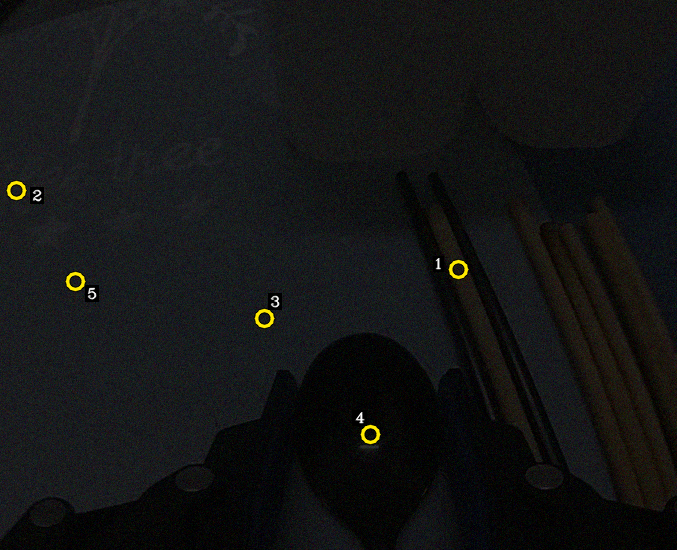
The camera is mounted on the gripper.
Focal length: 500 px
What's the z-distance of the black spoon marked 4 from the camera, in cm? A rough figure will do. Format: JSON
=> {"answer_cm": 11}
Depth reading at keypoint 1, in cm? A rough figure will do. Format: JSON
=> {"answer_cm": 14}
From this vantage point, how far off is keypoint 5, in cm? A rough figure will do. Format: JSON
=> {"answer_cm": 15}
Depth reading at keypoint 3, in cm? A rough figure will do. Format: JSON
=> {"answer_cm": 14}
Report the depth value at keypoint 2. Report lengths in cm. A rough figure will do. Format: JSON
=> {"answer_cm": 17}
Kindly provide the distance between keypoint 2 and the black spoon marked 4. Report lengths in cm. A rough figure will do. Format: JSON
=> {"answer_cm": 16}
